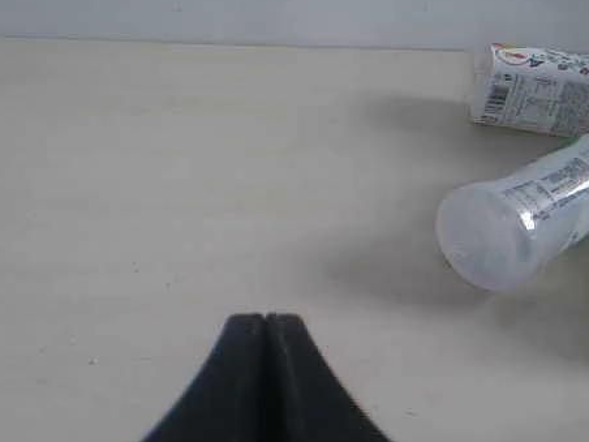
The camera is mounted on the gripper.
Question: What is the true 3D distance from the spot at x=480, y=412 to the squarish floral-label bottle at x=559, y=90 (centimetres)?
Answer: 30.0 centimetres.

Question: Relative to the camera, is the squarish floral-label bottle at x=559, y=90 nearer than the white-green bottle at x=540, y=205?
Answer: No.

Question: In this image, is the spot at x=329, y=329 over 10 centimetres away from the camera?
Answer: Yes.

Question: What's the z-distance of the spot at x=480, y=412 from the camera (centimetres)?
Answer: 32.9 centimetres.

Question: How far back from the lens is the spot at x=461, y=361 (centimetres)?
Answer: 35.4 centimetres.

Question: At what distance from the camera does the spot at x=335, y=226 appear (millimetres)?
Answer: 437 millimetres.

